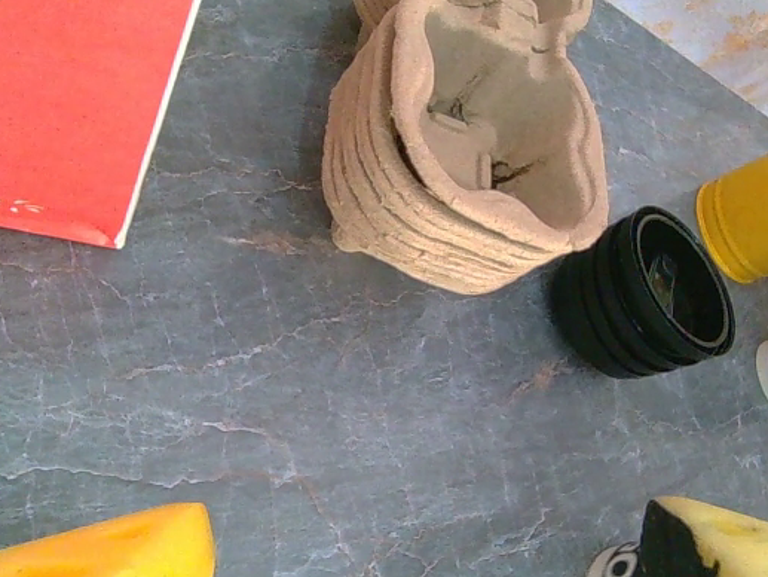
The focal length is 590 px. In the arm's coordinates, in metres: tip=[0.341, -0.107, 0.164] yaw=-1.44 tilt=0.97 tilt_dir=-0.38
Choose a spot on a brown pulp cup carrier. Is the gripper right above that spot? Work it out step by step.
Brown pulp cup carrier: pixel (464, 159)
Going straight down, the gripper lands at: (186, 528)
Gap right in the picture: about 0.085 m
Gap up in the picture: about 0.155 m
Picture right, in the arm's axes = (cos(yaw), sin(yaw)) = (cos(-1.44), sin(-1.44)) = (0.130, -0.991)
Picture up, in the arm's axes = (-sin(yaw), cos(yaw)) = (0.991, 0.130)
Move = gap right * picture right + gap up * picture up = 0.085 * (0.130, -0.991) + 0.155 * (0.991, 0.130) = (0.165, -0.064) m
New position = tip + move = (0.341, -0.107) + (0.165, -0.064) = (0.506, -0.171) m
Distance to move = sqrt(0.165^2 + (-0.064)^2) = 0.177 m
Lined up (within 0.02 m)? 0.177 >= 0.02, so no
